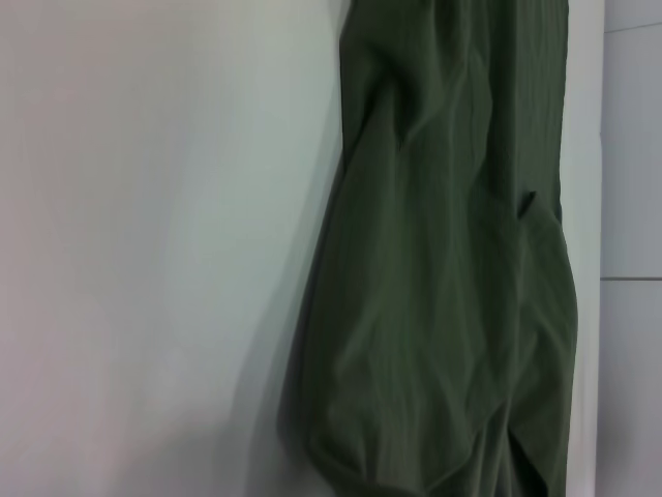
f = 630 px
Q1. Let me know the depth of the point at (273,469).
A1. 198mm

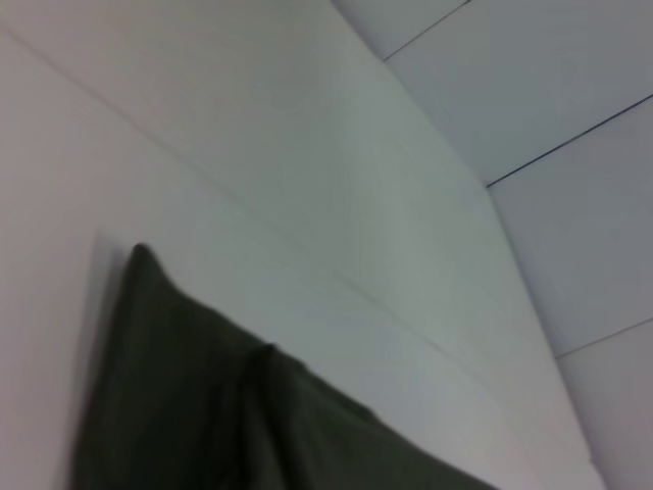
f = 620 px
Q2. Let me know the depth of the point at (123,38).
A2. 413mm

